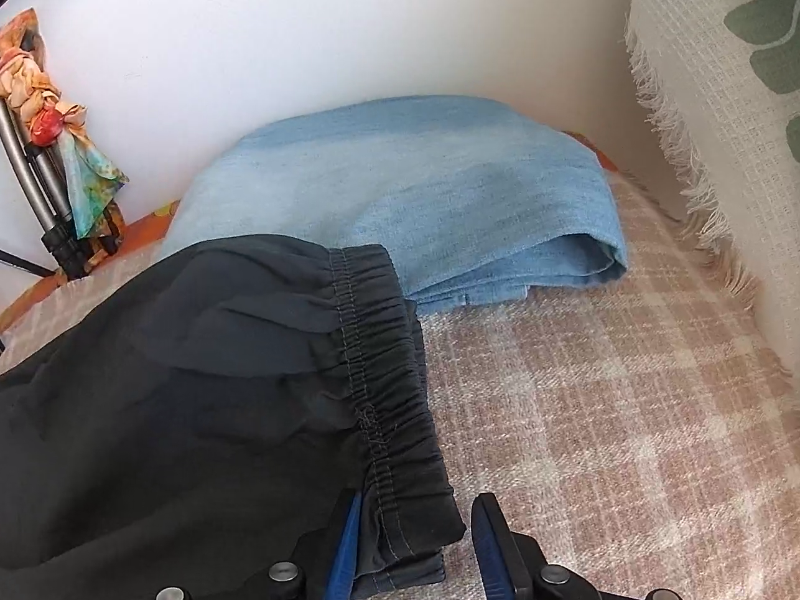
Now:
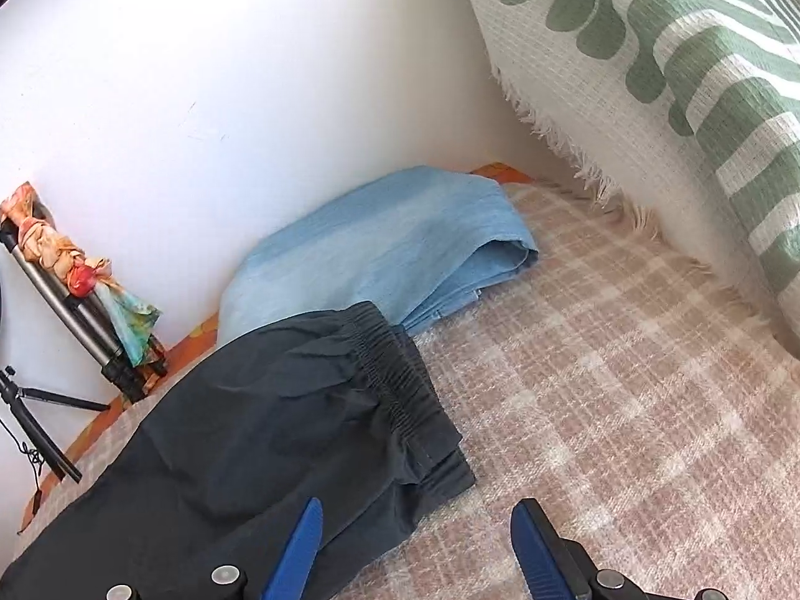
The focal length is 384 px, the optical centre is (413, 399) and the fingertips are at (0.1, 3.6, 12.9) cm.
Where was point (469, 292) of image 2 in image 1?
[519, 286]
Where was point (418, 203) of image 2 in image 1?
[481, 139]
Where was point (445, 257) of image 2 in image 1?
[507, 228]
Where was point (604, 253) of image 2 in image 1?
[689, 302]
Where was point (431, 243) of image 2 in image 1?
[490, 198]
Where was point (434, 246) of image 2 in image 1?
[494, 205]
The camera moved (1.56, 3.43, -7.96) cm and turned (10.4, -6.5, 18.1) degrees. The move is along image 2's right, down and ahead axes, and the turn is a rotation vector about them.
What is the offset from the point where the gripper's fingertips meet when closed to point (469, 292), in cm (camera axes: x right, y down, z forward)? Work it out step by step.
Match in image 1: (519, 286)
Lens distortion: small
Without the rotation = (519, 286) rotated by (-10.4, 6.5, -18.1) degrees = (531, 322)
Shift in x = 531 − 469 = 62 px
Pixels from centre = 531 − 413 = 118 px
Depth = (focal length × move right − pixels from centre × move ahead) ÷ shift = (384 × 1.56 − 118 × (-7.96)) ÷ 62 = (599.04 − (-939.28)) ÷ 62 = 1538.32 ÷ 62 = 24.8 cm
Right of the camera ≈ 3.8 cm
Down from the camera ≈ -7.2 cm
From the fingertips = (right, down, depth) − fingertips = (3.8, -7.2, 24.8) − (0.1, 3.6, 12.9) = (3.7, -10.8, 11.9) cm
Between the fingers? no
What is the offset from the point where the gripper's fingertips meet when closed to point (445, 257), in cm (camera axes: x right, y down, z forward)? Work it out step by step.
Match in image 1: (507, 228)
Lens distortion: significant, but it mostly cancels in the depth
Without the rotation = (507, 228) rotated by (-10.4, 6.5, -18.1) degrees = (500, 276)
Shift in x = 500 − 445 = 55 px
Pixels from centre = 500 − 413 = 87 px
Depth = (focal length × move right − pixels from centre × move ahead) ÷ shift = (384 × 1.56 − 87 × (-7.96)) ÷ 55 = (599.04 − (-692.52)) ÷ 55 = 1291.56 ÷ 55 = 23.5 cm
Right of the camera ≈ 2.1 cm
Down from the camera ≈ -9.1 cm
From the fingertips = (right, down, depth) − fingertips = (2.1, -9.1, 23.5) − (0.1, 3.6, 12.9) = (2.0, -12.7, 10.6) cm
Between the fingers? no
